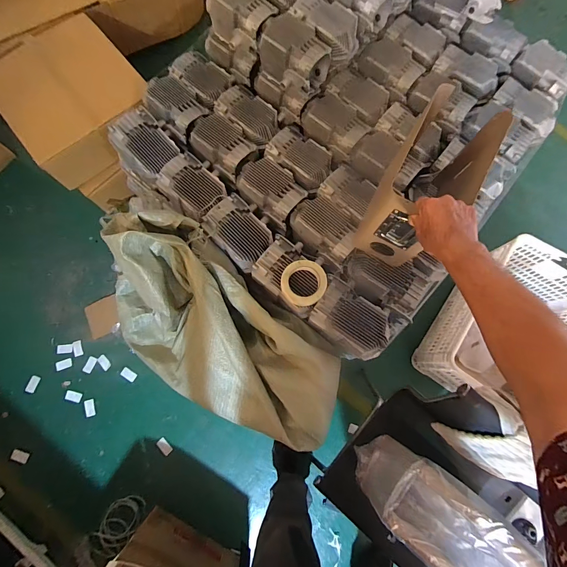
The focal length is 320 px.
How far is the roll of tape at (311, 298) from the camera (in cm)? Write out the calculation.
Opposite edges: (303, 259), (303, 307)
Real size ≈ 12.1 cm
Size in the image = 307 − 259 = 48 px
Distance = focal length × real size ÷ size in the image = 320 × 12.1 ÷ 48 = 80.7 cm
